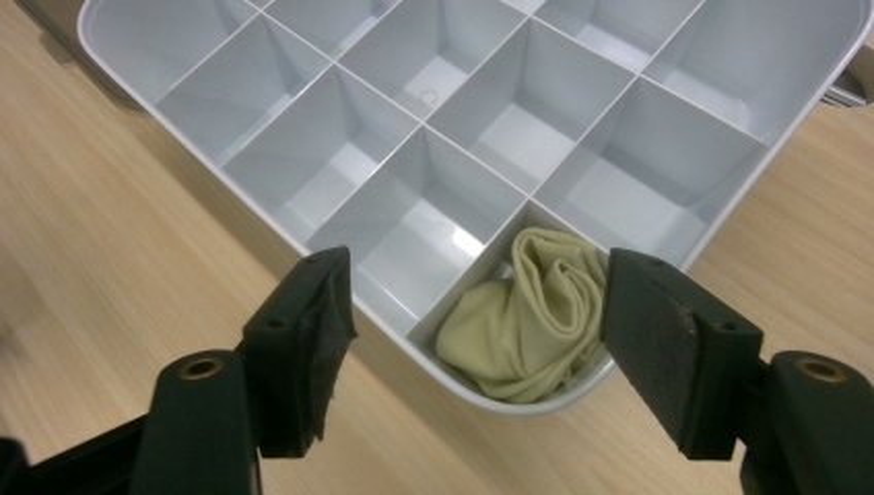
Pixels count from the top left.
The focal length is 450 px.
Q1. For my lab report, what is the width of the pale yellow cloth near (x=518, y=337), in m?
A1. It's about 0.054 m across.

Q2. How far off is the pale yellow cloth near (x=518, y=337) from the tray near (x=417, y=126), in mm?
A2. It comes to 104 mm.

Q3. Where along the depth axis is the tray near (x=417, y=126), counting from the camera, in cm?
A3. Maybe 20.7 cm.

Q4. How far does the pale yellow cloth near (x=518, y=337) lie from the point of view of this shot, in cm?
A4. Looks like 18.6 cm.

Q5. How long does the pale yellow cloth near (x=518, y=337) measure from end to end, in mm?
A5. Maybe 78 mm.

